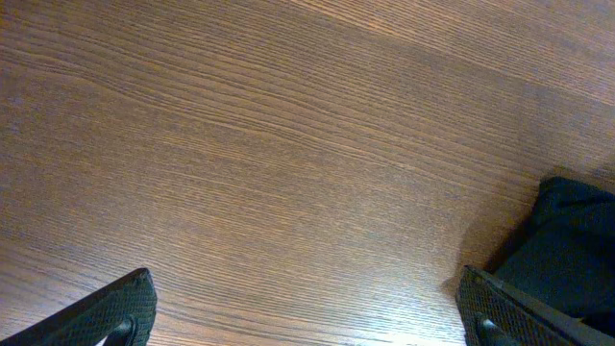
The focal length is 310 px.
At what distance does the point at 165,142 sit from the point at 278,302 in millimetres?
157

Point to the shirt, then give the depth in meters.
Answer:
(576, 241), 0.275 meters

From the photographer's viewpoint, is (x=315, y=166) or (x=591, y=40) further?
(x=591, y=40)

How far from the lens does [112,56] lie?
0.232 meters

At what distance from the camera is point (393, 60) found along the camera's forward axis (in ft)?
0.841

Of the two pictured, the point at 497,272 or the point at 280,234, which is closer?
the point at 280,234

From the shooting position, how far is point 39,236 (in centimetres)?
23.4

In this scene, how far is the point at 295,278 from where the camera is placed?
0.849ft

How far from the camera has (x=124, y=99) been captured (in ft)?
0.771

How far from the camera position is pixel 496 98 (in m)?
0.269

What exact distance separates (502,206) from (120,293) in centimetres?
29.6

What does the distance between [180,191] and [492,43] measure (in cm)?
28.8

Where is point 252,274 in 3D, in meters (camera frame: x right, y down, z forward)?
(-0.046, 0.082, 0.255)

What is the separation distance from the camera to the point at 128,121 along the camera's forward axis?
9.30 inches

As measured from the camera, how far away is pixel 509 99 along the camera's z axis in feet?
0.887

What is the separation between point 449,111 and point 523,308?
226 mm

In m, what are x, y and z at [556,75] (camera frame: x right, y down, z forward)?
(0.221, -0.087, 0.274)
